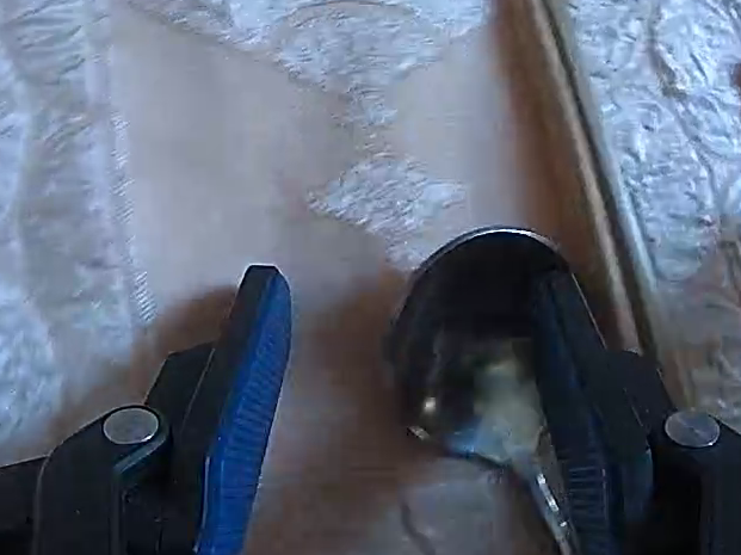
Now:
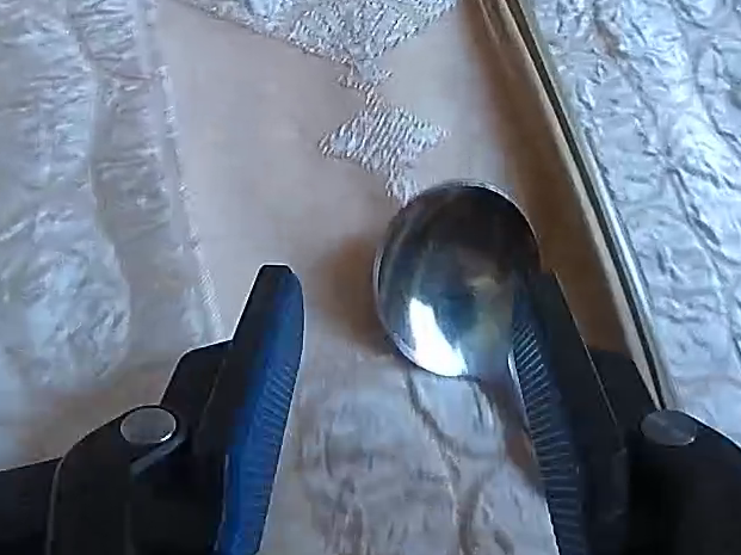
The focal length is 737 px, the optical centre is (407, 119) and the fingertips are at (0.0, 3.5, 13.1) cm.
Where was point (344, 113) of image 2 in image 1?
[337, 162]
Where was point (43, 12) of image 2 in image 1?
out of view
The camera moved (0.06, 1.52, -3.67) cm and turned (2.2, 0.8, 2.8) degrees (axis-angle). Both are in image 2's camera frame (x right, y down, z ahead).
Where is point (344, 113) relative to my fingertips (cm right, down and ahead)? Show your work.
Same point in image 1: (337, 162)
Lens distortion: small
With the camera's turn undone = (337, 162) rotated by (-2.2, -0.8, -2.8) degrees = (329, 194)
Shift in y = 194 - 113 = 81 px
Pixels from centre = 194 - 119 = 75 px
Depth = (focal length * move down - pixels from centre * move ahead) / shift = (737 * 1.52 - 75 * (-3.67)) / 81 = (1120.24 - (-275.25)) / 81 = 1395.49 / 81 = 17.2 cm
Right of the camera = (x - centre x) * depth / focal length = (344 - 407) * 17.2 / 737 = -1.5 cm
Down from the camera = (y - centre y) * depth / focal length = (113 - 119) * 17.2 / 737 = -0.1 cm
Offset = (right, down, depth) - fingertips = (-1.5, -0.1, 17.2) - (0.0, 3.5, 13.1) = (-1.5, -3.6, 4.1) cm
Between the fingers? no
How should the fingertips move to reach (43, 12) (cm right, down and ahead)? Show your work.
Same point in image 1: out of view, so can't triangulate
Depth by eye ~ 15.7 cm
Right of the camera ~ -8.6 cm
Down from the camera ~ -2.5 cm
Offset = (right, down, depth) - fingertips = (-8.6, -2.5, 15.7) - (0.0, 3.5, 13.1) = (-8.6, -6.0, 2.6) cm
Between the fingers? no
